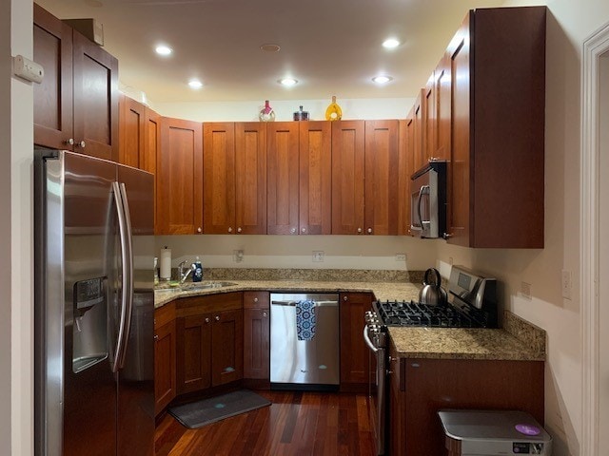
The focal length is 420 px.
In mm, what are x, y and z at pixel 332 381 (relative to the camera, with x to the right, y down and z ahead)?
(236, 1294, 3518)

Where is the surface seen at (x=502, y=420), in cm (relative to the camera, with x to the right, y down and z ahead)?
(78, 76, 164)

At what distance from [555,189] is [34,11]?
2.18 metres

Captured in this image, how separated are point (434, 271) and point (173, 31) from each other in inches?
92.8

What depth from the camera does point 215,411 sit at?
3135 mm

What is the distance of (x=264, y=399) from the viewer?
3.38 meters

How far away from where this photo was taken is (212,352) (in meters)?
3.42

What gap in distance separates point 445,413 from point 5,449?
159cm

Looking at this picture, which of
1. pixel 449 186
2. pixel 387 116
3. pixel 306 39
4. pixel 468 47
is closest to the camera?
pixel 468 47

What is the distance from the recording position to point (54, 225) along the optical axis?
1.47m

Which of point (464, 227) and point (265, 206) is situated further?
point (265, 206)

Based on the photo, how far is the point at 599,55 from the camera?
1438 mm

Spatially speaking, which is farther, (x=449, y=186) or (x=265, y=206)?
(x=265, y=206)

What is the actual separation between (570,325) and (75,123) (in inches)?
86.8

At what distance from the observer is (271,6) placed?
7.58 feet

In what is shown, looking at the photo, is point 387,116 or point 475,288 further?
point 387,116

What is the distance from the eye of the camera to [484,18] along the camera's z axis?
1.77 m

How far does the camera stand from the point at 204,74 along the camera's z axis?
11.0 ft

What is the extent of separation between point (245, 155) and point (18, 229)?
8.31ft

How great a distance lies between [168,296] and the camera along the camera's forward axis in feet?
10.0

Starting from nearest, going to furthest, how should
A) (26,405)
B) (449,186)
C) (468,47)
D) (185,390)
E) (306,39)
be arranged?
(26,405), (468,47), (449,186), (306,39), (185,390)

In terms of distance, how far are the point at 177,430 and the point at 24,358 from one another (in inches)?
66.8

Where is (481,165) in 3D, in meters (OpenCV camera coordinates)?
(0.75, -0.26, 1.77)
